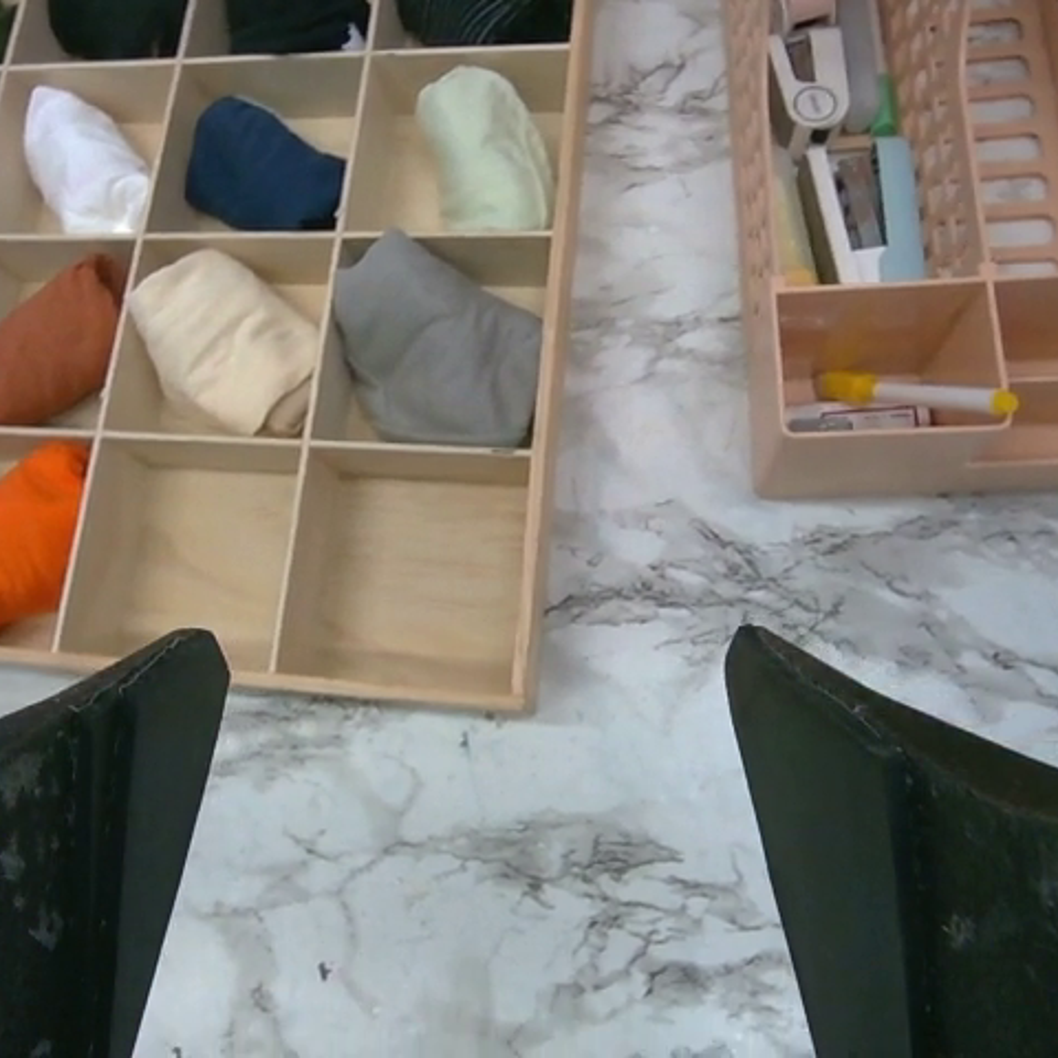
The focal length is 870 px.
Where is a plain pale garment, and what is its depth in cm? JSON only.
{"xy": [228, 342], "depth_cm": 43.2}
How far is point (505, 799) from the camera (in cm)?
40.1
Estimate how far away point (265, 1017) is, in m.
0.394
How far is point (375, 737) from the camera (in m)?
0.417
